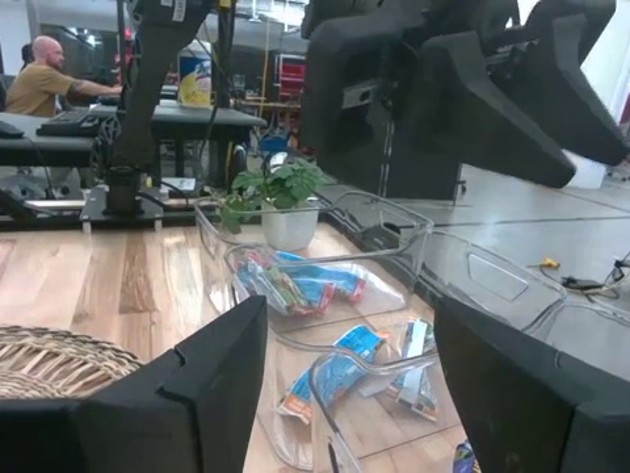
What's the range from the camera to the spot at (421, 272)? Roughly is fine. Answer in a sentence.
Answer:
Seen from the camera, the spot at (421, 272) lies at a depth of 0.59 m.
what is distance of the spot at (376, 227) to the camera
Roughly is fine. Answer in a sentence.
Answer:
The camera sees the spot at (376, 227) at a depth of 0.71 m.
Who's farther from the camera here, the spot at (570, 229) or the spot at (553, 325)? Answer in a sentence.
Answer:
Of the spot at (570, 229) and the spot at (553, 325), the one sitting further away is the spot at (570, 229).
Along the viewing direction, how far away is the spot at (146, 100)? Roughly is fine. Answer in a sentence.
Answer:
The image puts the spot at (146, 100) at a depth of 0.59 m.
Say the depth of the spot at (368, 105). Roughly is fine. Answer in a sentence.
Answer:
Looking through the camera, the spot at (368, 105) is about 0.20 m away.
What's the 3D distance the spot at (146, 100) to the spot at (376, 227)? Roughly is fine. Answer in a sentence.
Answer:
From the spot at (146, 100) to the spot at (376, 227) it is 0.40 m.
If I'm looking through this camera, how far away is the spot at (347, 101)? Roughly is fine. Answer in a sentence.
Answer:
From the viewpoint of this photo, the spot at (347, 101) is 0.19 m away.
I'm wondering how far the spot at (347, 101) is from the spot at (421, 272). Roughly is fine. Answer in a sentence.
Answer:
Going straight from the spot at (421, 272) to the spot at (347, 101) covers 0.43 m.
